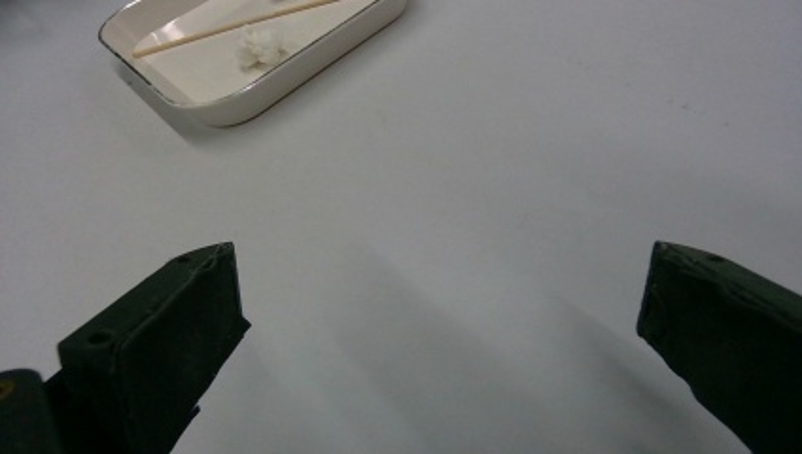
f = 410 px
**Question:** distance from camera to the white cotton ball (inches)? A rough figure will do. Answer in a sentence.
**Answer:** It's roughly 8 inches from the lens.

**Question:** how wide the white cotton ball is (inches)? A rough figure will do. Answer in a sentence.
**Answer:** It measures about 1 inch.

